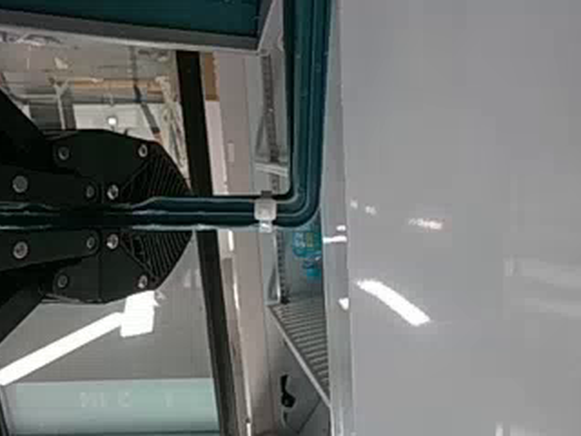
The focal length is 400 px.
What's the distance to the point at (28, 342) from the camera position? 93.8 cm
What distance separates the point at (82, 329) from the camera? 92.5 cm
quick check: the point at (222, 418) or the point at (462, 197) closer to cam? the point at (462, 197)
Farther one, the point at (229, 91) or the point at (371, 304)? the point at (229, 91)
What is the depth value of the point at (106, 358)? 94.0 cm
From the point at (462, 197), how far is the point at (28, 342)? 102.7 cm
How much distance lies between the point at (82, 329) and the point at (229, 91), point to point? 63.3 cm
